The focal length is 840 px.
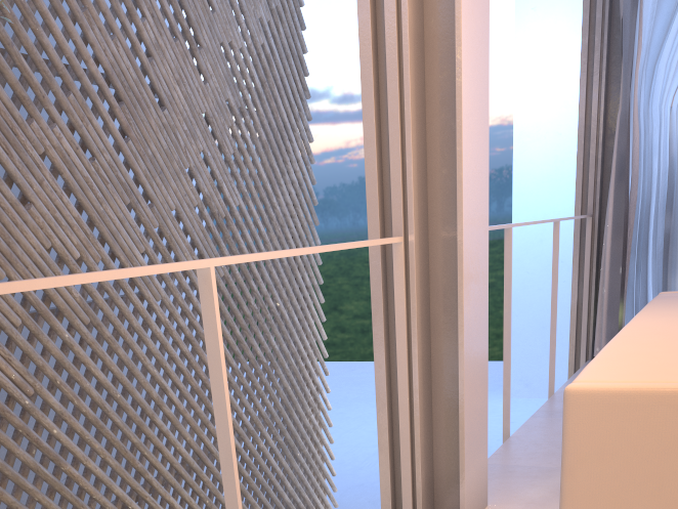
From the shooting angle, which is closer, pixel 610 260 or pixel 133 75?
pixel 610 260

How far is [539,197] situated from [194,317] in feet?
20.4

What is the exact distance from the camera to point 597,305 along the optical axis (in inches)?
126

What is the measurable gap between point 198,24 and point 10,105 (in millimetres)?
1460

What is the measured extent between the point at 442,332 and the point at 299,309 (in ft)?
12.0

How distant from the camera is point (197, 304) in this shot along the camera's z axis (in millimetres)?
3923

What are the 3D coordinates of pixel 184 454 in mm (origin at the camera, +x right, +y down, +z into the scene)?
(-678, 829, 3658)

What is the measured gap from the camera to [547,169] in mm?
9396

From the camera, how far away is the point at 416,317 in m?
1.43

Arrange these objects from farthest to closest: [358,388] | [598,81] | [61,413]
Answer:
[358,388]
[598,81]
[61,413]

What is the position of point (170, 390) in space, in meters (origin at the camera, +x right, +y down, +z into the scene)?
(-0.71, 0.54, 3.60)

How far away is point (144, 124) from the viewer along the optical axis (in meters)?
3.67

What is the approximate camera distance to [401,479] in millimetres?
1453

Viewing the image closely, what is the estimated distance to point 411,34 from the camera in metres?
1.44

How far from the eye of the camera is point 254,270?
456 centimetres

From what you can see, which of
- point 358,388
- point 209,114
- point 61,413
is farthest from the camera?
point 358,388

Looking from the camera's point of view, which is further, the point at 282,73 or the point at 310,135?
the point at 310,135

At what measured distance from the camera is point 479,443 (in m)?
1.49

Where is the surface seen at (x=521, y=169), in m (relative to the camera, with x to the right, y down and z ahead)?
(1.85, -0.78, 9.50)

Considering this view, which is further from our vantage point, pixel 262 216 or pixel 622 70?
pixel 262 216

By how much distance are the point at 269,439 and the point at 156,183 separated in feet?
5.00

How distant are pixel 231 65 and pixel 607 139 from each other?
6.57ft

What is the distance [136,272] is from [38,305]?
2210 millimetres
